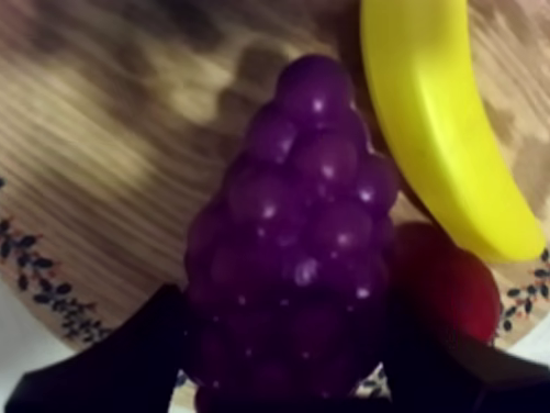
- Work out how far the banana located at (439, 120) is from the camera's viewpoint.
- About 12.0 cm
- What distance separates the spot at (440, 58) from the camera?
- About 11.5 cm
- please estimate depth for the spot at (48, 91)
- About 14.1 cm
